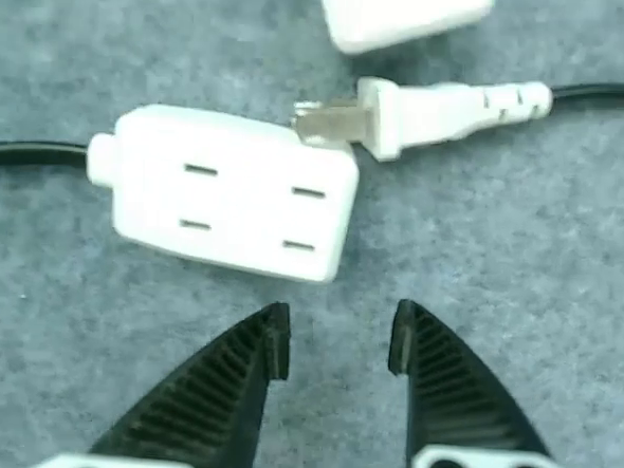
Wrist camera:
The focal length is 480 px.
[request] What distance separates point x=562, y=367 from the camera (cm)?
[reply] Approximately 13.6 centimeters.
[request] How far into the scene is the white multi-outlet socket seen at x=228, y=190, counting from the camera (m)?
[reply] Approximately 0.098 meters.
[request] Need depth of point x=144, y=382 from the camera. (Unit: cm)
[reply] Approximately 14.2 centimeters.
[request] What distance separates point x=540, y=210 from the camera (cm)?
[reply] Approximately 11.8 centimeters.
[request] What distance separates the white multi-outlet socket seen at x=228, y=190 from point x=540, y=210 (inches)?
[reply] Approximately 3.0 inches.
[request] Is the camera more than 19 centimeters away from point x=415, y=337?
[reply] Nope.
